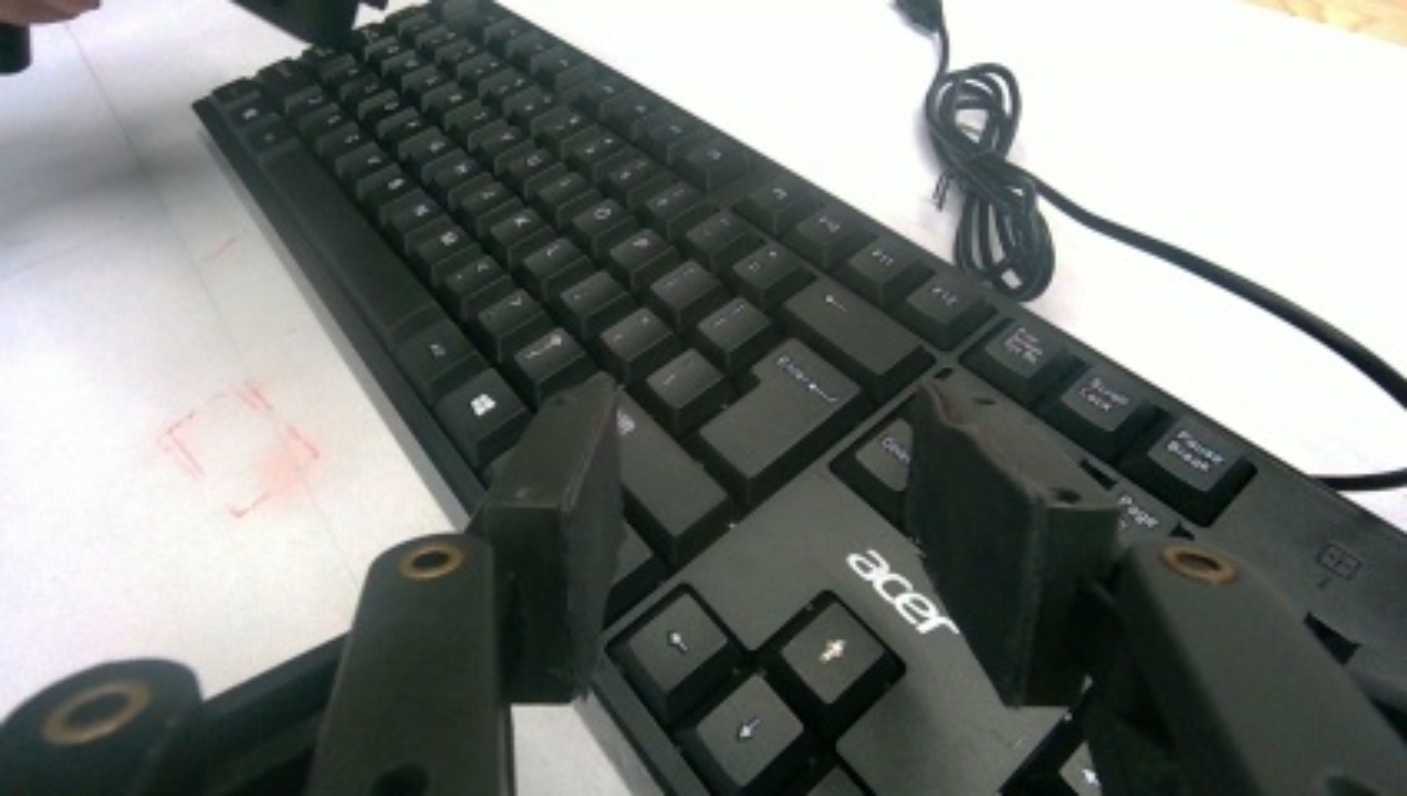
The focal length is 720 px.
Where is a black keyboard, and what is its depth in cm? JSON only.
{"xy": [539, 233], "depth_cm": 19.9}
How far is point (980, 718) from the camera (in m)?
0.117
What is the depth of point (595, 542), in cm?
8.4
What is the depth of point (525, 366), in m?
0.170
